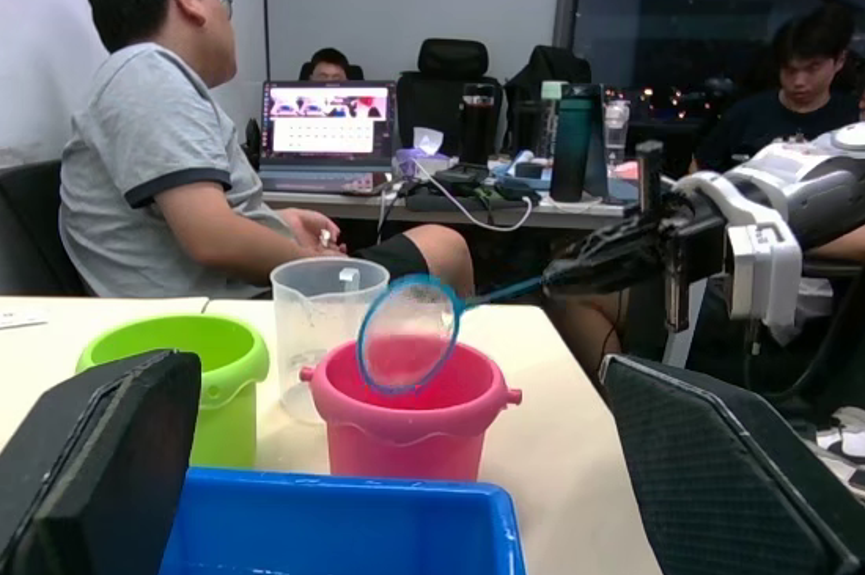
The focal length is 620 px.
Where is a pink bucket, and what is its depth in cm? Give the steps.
Pixel: (426, 432)
Edge pixels: (317, 410), (498, 413)
Apparent size = sqrt((498 - 317)^2 + (413 - 410)^2) = 181 px
Physical size ≈ 10.1 cm
Distance from the camera = focal length * physical size / apparent size = 620 * 10.1 / 181 = 34.6 cm
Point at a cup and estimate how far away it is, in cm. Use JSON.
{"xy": [343, 296], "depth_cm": 45.1}
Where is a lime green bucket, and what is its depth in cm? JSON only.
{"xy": [224, 417], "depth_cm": 37.5}
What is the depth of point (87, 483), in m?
0.062
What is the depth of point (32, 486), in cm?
6.1
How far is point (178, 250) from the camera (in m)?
0.983
